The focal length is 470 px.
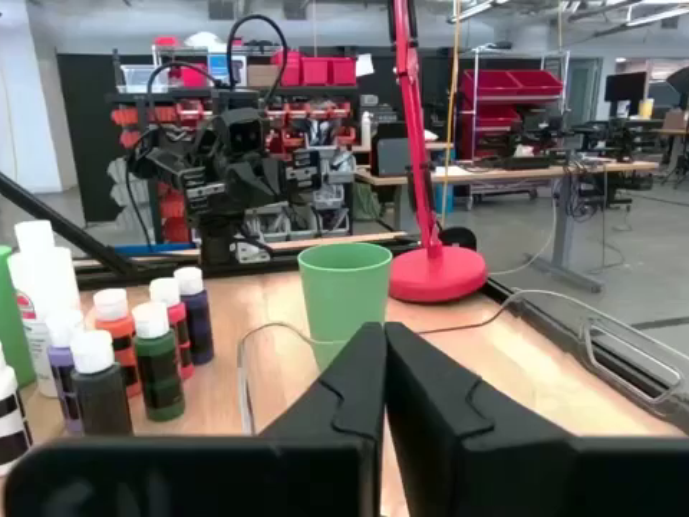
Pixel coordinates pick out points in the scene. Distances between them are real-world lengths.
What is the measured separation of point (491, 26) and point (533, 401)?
5.527 meters

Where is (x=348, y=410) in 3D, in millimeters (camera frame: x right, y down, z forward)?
(0, 21, 65)

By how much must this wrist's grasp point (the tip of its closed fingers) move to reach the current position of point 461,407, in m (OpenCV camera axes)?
(0.008, 0.002, -0.043)

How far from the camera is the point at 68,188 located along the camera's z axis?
485.5 centimetres

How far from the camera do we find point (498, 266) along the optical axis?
10.638ft

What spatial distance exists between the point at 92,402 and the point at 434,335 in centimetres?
34.9

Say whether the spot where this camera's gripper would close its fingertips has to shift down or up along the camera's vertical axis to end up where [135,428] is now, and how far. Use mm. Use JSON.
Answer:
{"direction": "down", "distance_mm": 124}

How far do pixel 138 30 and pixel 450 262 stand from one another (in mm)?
5158

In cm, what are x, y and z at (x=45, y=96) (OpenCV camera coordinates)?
(-298.6, -161.2, 458.6)

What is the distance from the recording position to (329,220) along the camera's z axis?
2401 mm

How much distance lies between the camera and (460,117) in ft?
15.305

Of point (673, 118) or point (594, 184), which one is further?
point (673, 118)

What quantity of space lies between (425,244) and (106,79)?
394.3 centimetres

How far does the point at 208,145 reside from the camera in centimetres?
65.6

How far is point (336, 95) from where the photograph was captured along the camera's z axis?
7.409 feet

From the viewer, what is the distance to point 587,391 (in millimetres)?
420

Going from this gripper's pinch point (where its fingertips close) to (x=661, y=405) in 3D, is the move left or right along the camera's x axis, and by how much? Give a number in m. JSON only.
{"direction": "right", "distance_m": 0.253}

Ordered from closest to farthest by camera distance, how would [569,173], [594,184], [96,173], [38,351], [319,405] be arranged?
[319,405]
[38,351]
[569,173]
[594,184]
[96,173]

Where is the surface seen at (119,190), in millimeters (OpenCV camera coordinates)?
(-1290, -392, 2655)

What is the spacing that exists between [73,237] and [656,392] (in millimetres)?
732

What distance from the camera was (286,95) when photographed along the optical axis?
2.204 m

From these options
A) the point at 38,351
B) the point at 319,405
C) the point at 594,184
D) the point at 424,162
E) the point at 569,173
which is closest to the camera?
the point at 319,405

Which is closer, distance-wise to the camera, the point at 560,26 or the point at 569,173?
the point at 569,173

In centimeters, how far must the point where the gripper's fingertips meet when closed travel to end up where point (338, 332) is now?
32.6

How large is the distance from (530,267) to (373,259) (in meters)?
3.083

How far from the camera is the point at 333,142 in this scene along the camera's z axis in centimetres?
230.5

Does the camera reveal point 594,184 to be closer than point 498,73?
Yes
